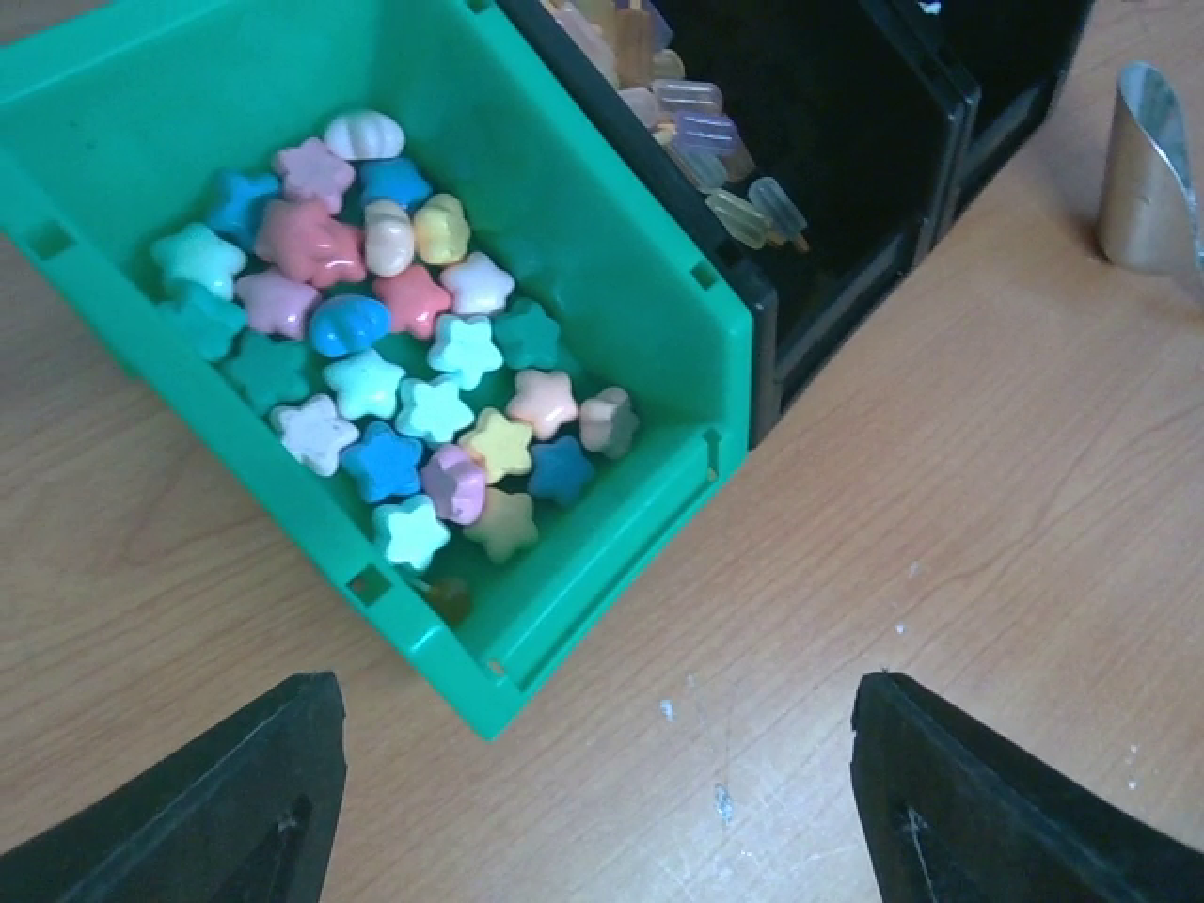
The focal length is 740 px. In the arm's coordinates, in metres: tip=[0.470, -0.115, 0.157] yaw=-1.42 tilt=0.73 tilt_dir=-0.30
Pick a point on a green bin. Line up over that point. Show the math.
Green bin: at (136, 98)
Where the gripper would land: (469, 673)
Offset right in the image ≈ -0.085 m
Offset up in the image ≈ 0.135 m
Image right, in the arm's axes = (cos(yaw), sin(yaw)) = (cos(-1.42), sin(-1.42)) = (0.150, -0.989)
Image up, in the arm's axes = (-sin(yaw), cos(yaw)) = (0.989, 0.150)
Move = offset right * image right + offset up * image up = -0.085 * (0.150, -0.989) + 0.135 * (0.989, 0.150) = (0.121, 0.104) m
New position = tip + move = (0.470, -0.115) + (0.121, 0.104) = (0.591, -0.011) m
Distance to move = sqrt(0.121^2 + 0.104^2) = 0.160 m
Lined up before the move (within 0.02 m)? 0.160 >= 0.02, so no
